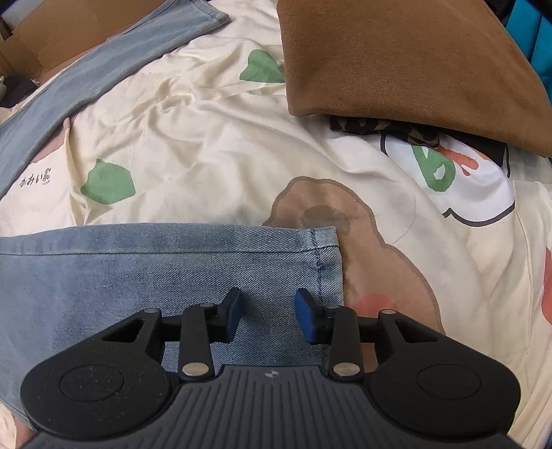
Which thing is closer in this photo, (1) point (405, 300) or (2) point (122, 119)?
(1) point (405, 300)

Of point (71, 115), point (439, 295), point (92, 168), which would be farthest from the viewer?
point (71, 115)

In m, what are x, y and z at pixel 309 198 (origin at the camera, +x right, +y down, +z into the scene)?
(0.025, -0.015, 0.168)

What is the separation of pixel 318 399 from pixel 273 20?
39.2cm

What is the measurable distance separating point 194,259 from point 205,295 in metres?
0.025

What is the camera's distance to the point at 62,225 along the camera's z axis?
0.192m

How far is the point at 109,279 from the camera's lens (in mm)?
157

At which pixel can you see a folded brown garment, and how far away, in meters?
[407,62], 0.139 meters

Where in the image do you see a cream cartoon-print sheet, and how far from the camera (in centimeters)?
(214, 145), 19.5 centimeters

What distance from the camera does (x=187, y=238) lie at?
0.526 ft

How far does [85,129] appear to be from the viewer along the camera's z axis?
243 mm

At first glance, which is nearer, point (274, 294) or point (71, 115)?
point (274, 294)

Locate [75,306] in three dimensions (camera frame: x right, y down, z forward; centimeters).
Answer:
(-16.2, 7.0, 15.2)

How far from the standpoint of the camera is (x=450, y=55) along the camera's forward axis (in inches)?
4.95

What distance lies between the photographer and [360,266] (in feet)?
0.495

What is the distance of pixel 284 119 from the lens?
191 mm

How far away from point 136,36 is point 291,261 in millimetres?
478

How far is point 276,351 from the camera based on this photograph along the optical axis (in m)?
0.119

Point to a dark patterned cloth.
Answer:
[383,130]

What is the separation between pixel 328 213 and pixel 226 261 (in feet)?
0.238
